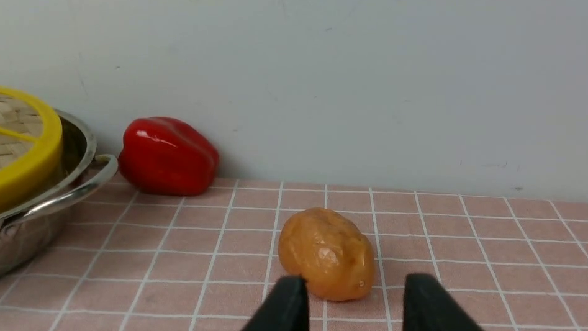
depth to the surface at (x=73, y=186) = 0.480 m
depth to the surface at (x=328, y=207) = 0.586 m
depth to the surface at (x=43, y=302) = 0.449 m
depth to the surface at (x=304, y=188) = 0.623 m
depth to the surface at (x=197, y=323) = 0.428 m
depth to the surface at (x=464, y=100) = 0.574 m
